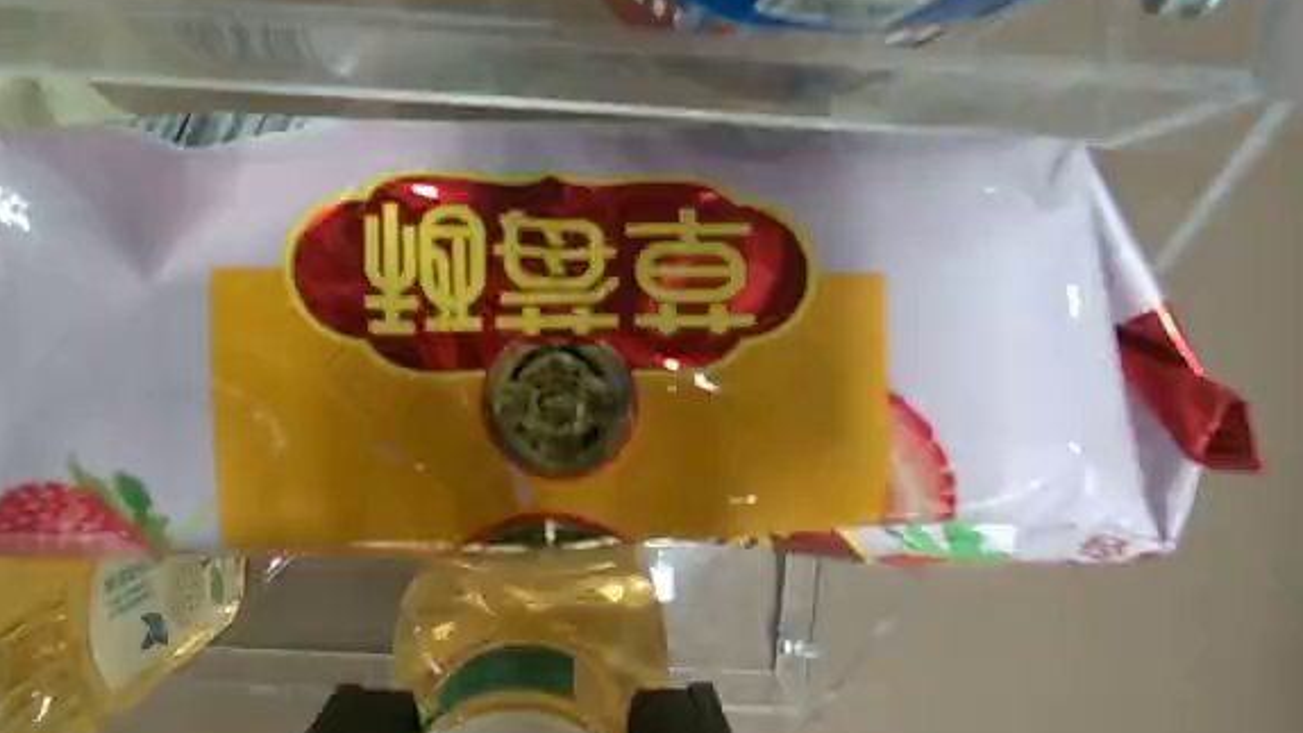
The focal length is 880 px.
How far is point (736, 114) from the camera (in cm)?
11.7
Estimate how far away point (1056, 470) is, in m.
0.109
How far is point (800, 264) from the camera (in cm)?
10.7
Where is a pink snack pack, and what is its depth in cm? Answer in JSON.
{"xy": [337, 336], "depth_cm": 10.4}
